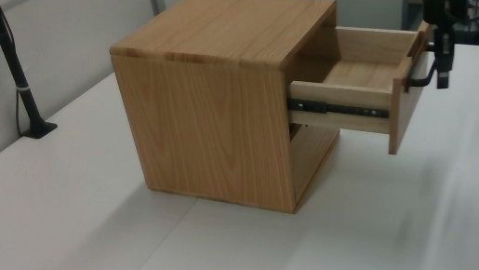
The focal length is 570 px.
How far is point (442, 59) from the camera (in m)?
0.970
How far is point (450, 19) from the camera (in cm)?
94.9
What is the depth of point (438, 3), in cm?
93.8
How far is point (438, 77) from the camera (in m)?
1.042
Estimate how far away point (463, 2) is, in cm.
94.2
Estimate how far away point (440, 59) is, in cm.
97.1
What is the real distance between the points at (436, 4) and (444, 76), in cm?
14.1
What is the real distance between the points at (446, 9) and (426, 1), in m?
0.039
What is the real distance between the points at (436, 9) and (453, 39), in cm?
6.7
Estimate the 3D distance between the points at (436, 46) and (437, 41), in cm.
0.9
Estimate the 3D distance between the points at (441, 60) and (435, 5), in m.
0.093
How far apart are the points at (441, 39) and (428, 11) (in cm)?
5.2
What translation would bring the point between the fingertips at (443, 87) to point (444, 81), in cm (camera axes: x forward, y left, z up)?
-2.0, 0.3, 0.7
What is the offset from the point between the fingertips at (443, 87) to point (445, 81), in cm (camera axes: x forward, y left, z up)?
-2.1, 0.0, 0.6
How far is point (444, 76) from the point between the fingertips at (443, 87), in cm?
2.9
